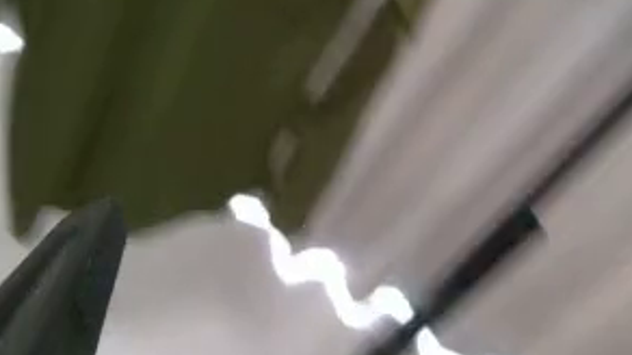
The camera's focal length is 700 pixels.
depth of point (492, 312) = 1.379 m
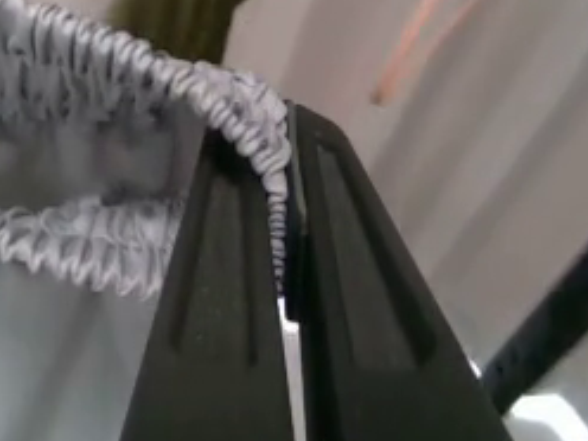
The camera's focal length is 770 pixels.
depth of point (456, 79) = 1.154 m
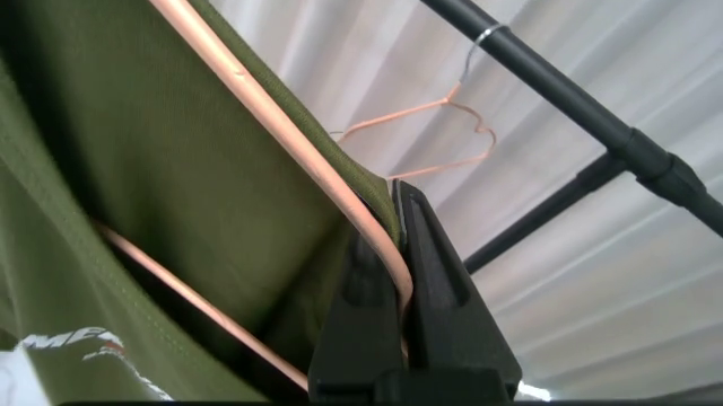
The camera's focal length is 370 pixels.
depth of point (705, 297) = 0.969 m
